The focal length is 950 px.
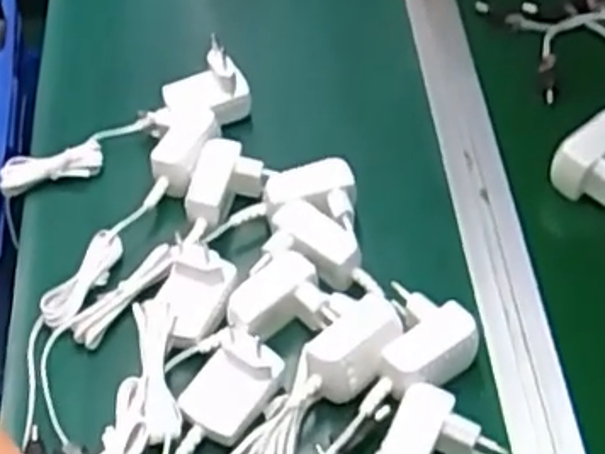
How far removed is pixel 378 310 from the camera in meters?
0.556

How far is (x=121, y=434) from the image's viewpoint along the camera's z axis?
0.526 meters

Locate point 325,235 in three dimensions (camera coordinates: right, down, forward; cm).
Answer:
(1.4, 0.5, 60.1)

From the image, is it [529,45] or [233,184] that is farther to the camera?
[529,45]

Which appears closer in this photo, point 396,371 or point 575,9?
point 396,371

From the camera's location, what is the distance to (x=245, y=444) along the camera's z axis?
0.540 metres

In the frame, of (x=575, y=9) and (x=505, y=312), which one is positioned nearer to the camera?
(x=505, y=312)

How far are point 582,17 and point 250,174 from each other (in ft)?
1.038

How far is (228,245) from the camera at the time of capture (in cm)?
64.4

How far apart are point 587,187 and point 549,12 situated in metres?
0.189

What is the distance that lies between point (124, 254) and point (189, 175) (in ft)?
0.234

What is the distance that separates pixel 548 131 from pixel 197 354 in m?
0.311

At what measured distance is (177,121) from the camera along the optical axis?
0.677 m

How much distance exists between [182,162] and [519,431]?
280 millimetres

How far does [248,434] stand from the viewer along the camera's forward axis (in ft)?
1.790

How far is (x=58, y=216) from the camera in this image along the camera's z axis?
2.271 ft

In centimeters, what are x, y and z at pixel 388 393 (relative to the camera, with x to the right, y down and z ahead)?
(5.0, 9.7, 55.6)

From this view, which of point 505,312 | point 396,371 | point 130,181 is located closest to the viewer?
point 396,371

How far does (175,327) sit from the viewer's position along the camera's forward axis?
1.890 feet

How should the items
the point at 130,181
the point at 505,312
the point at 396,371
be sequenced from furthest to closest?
the point at 130,181 > the point at 505,312 > the point at 396,371

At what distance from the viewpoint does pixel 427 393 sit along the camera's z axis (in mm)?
525

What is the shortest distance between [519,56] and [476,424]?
34.5 cm

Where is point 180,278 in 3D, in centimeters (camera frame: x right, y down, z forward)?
(-7.7, 3.2, 59.3)
